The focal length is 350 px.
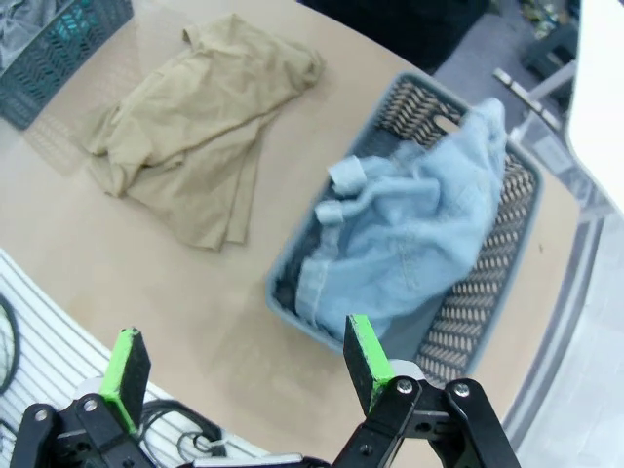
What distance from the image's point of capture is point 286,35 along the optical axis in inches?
19.20

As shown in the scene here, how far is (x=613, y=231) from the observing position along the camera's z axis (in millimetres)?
1464

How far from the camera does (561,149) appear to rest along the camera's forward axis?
1.496 metres

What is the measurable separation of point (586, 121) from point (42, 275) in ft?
3.435

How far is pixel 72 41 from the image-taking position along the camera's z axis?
0.381m

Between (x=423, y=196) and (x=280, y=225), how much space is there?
193mm

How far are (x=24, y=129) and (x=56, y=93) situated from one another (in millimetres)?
77

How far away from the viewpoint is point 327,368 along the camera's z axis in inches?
16.66

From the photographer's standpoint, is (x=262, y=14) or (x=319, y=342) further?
(x=262, y=14)

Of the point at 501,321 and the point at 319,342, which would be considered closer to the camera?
the point at 319,342

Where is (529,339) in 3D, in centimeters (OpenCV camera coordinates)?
(34.0, 15.2, 46.6)

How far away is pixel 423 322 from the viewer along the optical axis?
1.457 feet

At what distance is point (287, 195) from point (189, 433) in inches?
16.42

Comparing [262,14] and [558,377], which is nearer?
[262,14]

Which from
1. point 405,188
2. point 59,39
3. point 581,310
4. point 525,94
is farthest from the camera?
point 525,94

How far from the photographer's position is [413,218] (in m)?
0.318

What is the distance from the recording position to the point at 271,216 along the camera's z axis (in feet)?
1.448

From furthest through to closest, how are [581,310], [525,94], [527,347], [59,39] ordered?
[525,94] > [581,310] > [527,347] > [59,39]

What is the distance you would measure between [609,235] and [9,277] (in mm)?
2461

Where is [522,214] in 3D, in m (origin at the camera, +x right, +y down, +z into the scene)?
(0.253, -0.034, 0.376)

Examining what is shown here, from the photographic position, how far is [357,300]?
14.26 inches

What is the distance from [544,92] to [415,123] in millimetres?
1634

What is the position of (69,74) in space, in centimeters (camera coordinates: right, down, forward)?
(-38.6, -26.7, 42.3)
